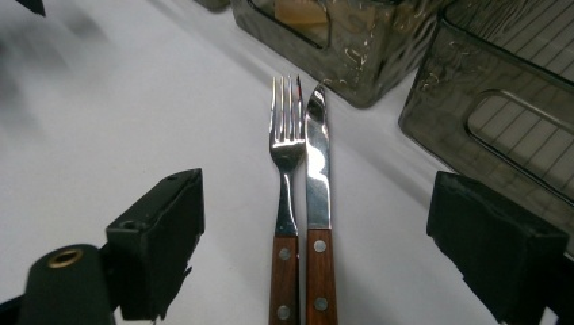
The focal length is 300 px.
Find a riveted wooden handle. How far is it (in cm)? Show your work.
Pixel: (321, 294)
Opposite edges: (307, 276), (333, 276)
Size in the image = 333 − 307 = 26 px
True size ≈ 1.2 cm
Distance from the camera = focal length × true size / size in the image = 300 × 1.2 / 26 = 13.8 cm
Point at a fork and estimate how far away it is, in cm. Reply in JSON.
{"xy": [286, 125], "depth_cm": 19.9}
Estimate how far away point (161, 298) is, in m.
0.068
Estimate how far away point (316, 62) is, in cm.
20.3
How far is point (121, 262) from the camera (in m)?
0.063
